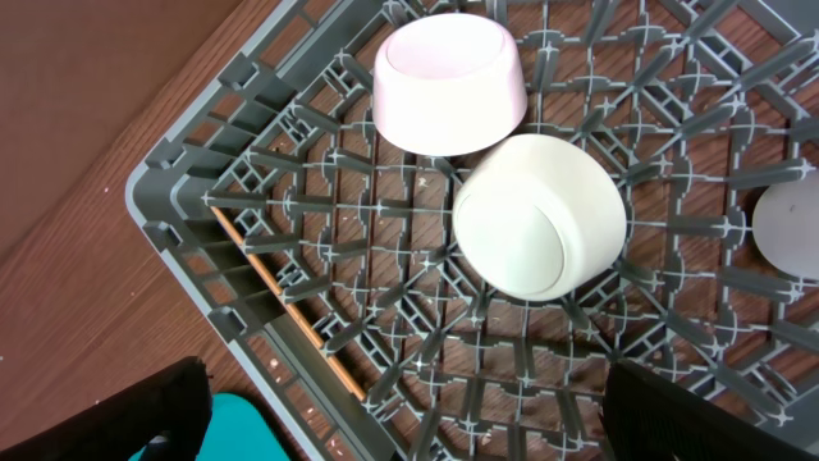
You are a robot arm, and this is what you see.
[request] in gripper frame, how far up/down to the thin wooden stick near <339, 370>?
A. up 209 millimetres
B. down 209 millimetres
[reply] B.
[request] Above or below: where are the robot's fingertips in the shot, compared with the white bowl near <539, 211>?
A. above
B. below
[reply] B.
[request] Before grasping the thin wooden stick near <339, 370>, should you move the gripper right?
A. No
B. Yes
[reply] A.
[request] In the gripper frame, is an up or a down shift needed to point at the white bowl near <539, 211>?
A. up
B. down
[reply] B.
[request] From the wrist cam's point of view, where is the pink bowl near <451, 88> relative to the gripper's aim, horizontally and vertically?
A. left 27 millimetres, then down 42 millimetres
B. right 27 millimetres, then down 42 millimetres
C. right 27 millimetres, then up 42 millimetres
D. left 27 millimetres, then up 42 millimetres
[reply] C.
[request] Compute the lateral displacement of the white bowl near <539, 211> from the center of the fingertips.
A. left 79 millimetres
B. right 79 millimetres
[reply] B.
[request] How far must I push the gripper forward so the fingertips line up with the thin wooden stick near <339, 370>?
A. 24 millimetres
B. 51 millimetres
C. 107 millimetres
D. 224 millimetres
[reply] D.
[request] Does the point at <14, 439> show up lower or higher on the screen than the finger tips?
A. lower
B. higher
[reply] A.
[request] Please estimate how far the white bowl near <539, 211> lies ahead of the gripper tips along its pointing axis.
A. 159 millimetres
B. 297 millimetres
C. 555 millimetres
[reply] A.
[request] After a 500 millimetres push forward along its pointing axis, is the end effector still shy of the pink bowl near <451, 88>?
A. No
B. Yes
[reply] A.
